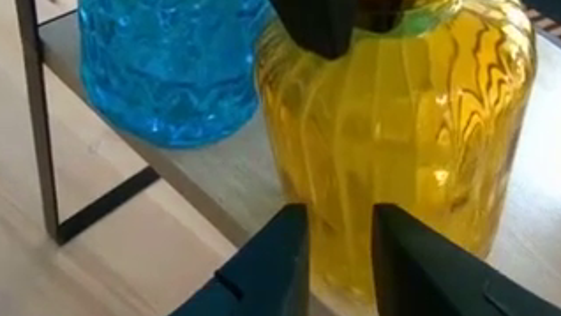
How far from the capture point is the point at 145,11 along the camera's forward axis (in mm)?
150

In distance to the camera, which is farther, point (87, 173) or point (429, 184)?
point (87, 173)

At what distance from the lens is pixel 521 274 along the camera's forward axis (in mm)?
189

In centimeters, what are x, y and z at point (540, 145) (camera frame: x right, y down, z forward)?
(10.6, -0.5, 23.1)

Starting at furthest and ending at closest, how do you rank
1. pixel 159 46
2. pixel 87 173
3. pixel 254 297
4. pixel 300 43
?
pixel 87 173, pixel 159 46, pixel 300 43, pixel 254 297

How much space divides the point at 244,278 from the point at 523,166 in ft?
0.581

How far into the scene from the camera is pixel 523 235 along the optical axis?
0.199 meters

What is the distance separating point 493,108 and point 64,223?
0.269 metres

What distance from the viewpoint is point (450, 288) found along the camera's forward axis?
7.2 centimetres

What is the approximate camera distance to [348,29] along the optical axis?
0.098 meters

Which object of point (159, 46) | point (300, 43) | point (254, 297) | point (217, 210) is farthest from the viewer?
point (217, 210)

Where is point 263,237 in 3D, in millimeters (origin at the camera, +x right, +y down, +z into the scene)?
(-3, 12, 89)

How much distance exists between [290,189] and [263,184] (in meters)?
0.057

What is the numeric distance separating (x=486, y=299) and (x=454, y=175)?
0.047 m

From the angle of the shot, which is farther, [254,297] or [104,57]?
[104,57]

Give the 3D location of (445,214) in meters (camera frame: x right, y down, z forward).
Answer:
(0.034, 0.012, 0.119)

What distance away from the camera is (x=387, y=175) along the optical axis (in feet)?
0.364

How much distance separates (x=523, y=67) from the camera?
109 mm

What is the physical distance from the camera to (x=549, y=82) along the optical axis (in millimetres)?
260

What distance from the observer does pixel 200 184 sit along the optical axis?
0.597 feet

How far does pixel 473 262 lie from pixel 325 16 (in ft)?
0.144

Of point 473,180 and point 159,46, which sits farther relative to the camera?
point 159,46
